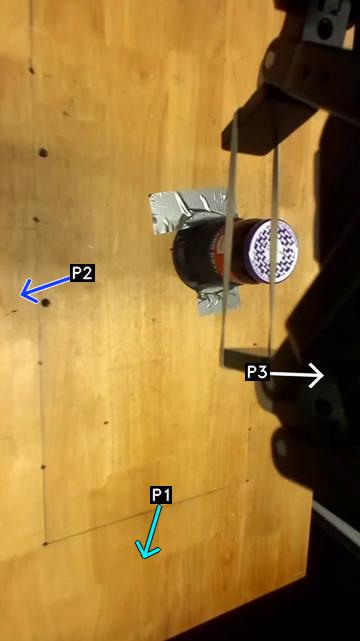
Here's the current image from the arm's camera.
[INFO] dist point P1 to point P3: 54 cm
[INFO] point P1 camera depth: 53 cm
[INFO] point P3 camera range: 11 cm
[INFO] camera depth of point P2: 40 cm
